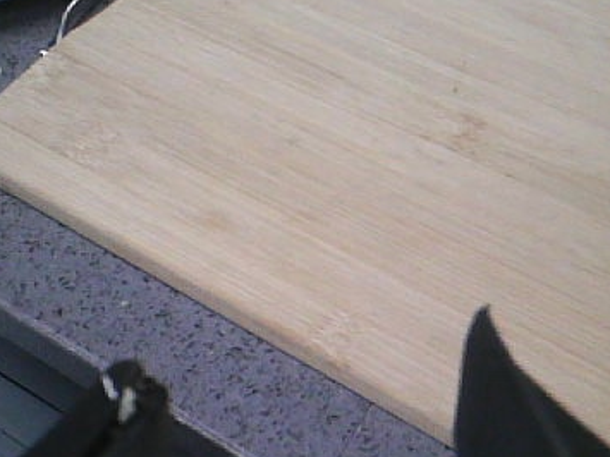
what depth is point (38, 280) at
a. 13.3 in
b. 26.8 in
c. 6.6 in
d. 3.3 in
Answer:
a.
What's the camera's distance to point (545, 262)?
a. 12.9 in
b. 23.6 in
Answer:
a.
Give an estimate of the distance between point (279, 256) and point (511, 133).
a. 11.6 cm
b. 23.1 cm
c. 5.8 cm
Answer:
a.
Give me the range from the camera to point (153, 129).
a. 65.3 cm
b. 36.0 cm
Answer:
b.
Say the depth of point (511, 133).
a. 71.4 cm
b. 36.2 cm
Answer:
b.
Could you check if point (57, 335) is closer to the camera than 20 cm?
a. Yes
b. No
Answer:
b.
